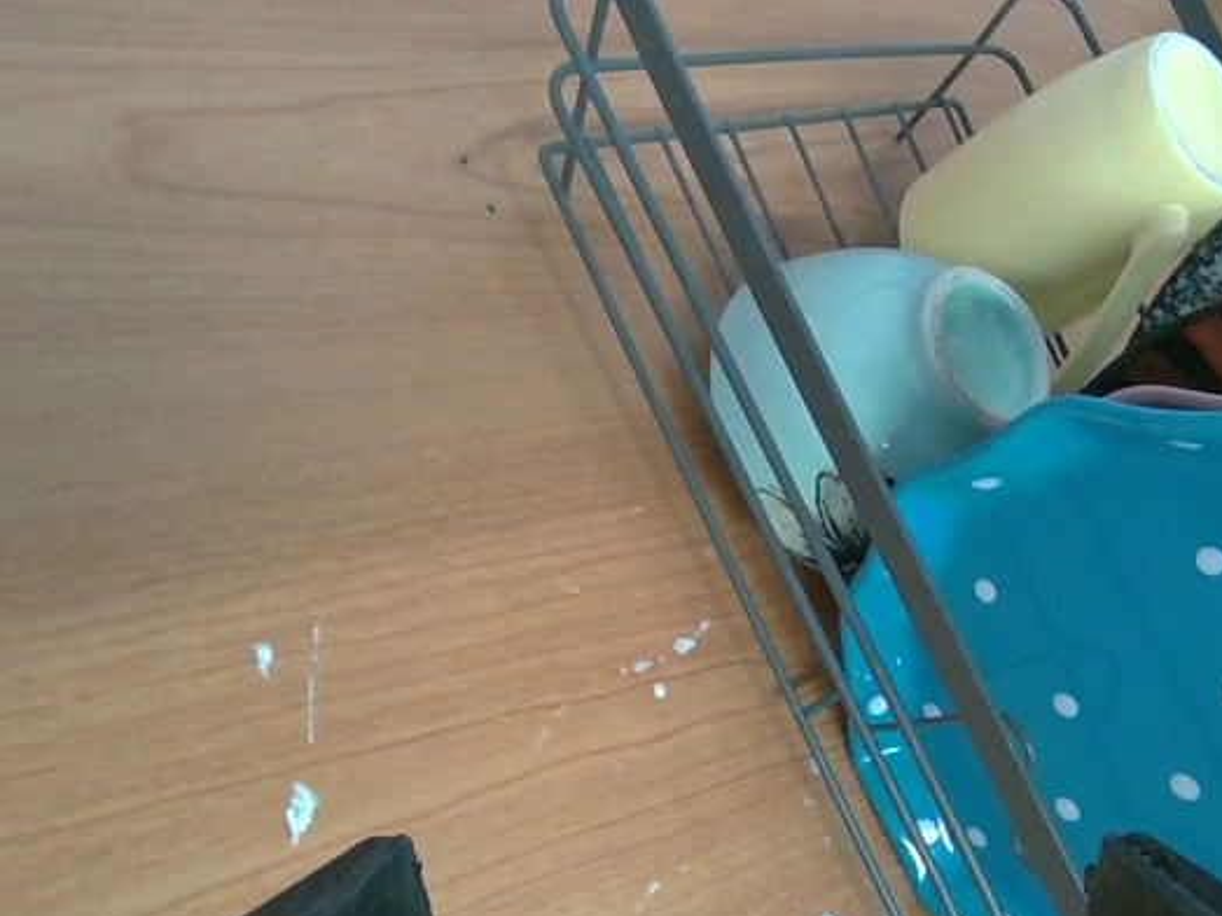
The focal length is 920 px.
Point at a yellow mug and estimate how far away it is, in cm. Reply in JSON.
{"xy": [1087, 188], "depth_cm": 29.0}
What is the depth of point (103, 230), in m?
0.23
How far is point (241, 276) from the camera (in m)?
0.24
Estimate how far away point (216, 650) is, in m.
0.22
